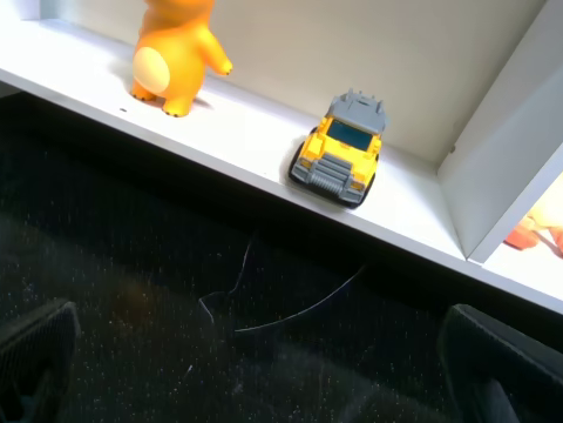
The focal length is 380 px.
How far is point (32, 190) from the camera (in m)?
0.359
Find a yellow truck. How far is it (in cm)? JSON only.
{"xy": [334, 162], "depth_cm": 27.7}
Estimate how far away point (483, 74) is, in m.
0.392
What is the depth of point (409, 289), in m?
0.400
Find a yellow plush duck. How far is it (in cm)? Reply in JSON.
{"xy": [548, 216], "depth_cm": 35.1}
